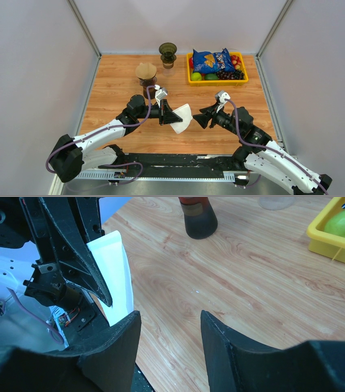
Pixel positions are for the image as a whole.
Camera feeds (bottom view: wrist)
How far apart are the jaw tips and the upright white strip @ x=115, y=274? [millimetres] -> 67
